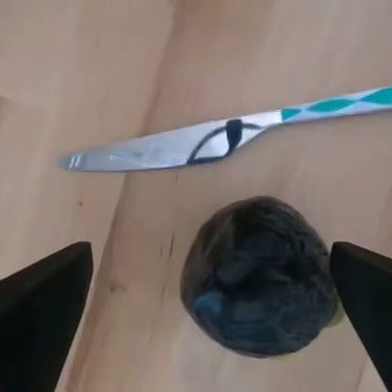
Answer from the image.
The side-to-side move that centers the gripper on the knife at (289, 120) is 4 cm to the right.
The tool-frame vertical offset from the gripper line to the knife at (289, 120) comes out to 3 cm up.
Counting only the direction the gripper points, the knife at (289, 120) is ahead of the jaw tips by 7 cm.
